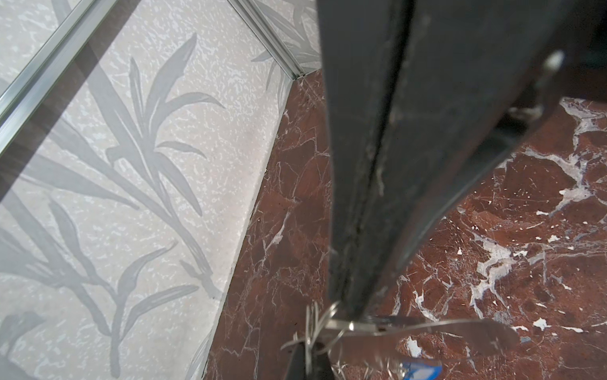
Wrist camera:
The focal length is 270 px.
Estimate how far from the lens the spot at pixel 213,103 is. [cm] About 61.3cm.
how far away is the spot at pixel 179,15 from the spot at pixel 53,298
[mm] About 523mm.
